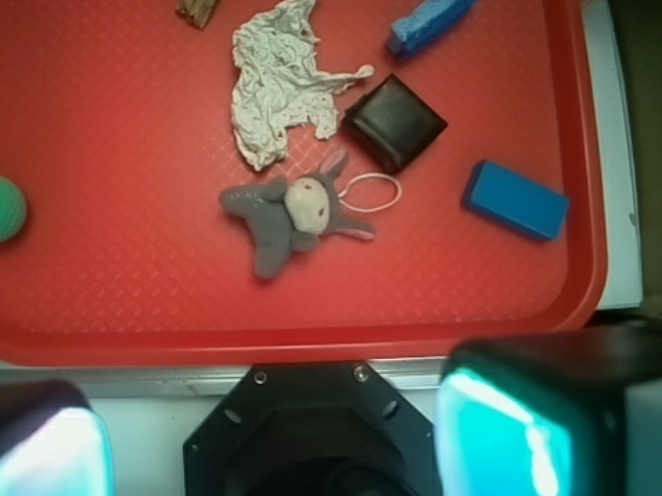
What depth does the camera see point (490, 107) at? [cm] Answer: ~31.1 cm.
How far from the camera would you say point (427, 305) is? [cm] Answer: ~29.9 cm.
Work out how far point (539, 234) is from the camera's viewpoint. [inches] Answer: ~11.8 in.
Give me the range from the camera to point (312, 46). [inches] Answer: ~11.2 in.
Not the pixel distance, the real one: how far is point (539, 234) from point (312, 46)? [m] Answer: ~0.186 m.
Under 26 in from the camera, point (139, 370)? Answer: Yep.
